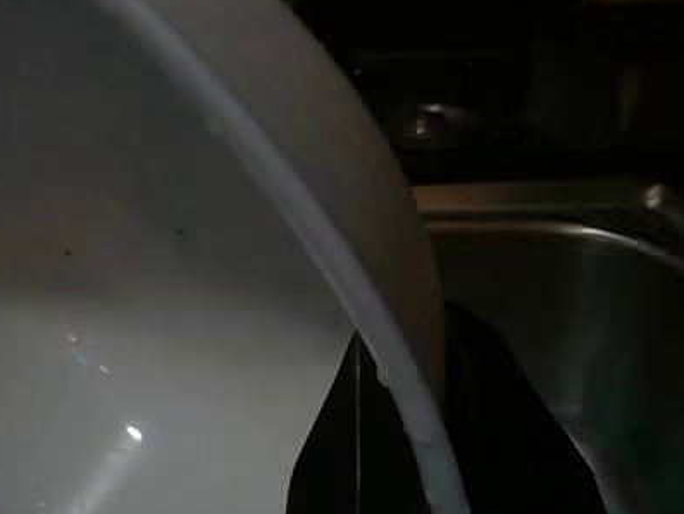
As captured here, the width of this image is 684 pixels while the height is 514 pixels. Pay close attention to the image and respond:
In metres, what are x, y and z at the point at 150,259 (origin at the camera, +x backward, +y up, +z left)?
(-0.150, 0.000, 0.041)

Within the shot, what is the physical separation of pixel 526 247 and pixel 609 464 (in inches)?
5.94

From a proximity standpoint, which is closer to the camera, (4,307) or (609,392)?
(4,307)

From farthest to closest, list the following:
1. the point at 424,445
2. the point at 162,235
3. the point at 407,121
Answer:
the point at 407,121 → the point at 162,235 → the point at 424,445

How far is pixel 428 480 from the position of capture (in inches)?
2.47

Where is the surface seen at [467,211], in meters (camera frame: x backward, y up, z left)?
(-0.443, 0.030, -0.082)

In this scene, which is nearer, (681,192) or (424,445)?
(424,445)

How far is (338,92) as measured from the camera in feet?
0.23

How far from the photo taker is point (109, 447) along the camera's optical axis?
163 mm

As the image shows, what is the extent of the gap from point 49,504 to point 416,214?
0.13 meters

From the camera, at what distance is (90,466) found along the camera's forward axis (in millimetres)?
163

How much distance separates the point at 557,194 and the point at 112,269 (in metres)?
0.36

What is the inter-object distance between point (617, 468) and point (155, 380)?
37.3cm

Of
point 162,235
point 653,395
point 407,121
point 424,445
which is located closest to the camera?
point 424,445

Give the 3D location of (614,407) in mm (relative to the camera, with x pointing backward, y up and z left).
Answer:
(-441, -96, -175)

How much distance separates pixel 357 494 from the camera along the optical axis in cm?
6.4

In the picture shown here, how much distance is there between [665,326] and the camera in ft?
1.31

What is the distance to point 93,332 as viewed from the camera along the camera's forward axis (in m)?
0.16

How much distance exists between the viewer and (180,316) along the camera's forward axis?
0.503 ft

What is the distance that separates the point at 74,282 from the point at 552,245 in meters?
0.34

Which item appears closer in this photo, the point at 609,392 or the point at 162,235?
the point at 162,235

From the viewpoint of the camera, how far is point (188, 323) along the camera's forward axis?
0.15 metres

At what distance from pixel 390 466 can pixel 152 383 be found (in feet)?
0.35
